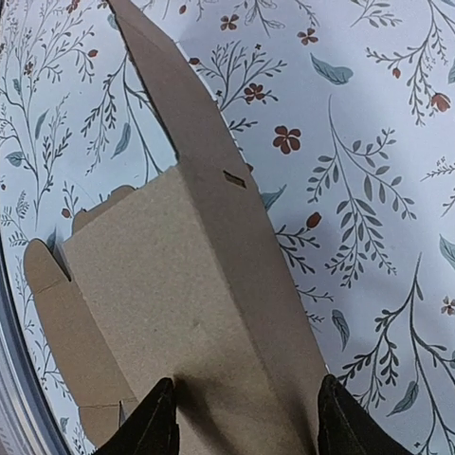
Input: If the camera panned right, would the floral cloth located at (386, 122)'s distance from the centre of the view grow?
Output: No.
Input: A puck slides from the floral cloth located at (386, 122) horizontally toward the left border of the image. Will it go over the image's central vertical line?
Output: Yes.
